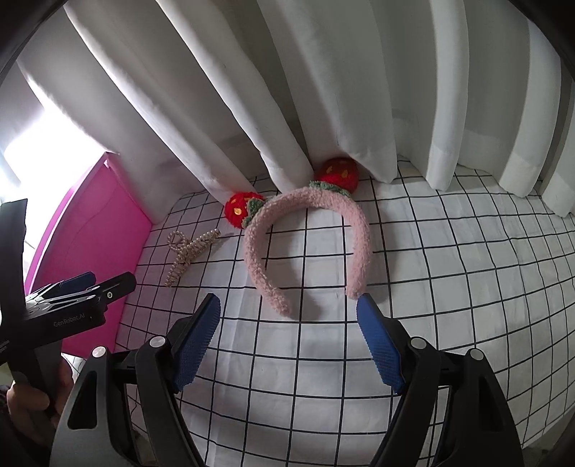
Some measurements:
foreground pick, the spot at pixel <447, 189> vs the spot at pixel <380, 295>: spot at pixel <380, 295>
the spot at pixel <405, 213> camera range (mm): 253
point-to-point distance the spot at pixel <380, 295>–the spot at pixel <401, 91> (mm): 253
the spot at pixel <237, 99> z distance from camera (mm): 179
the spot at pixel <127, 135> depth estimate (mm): 275
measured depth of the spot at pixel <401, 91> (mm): 205
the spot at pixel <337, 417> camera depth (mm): 159
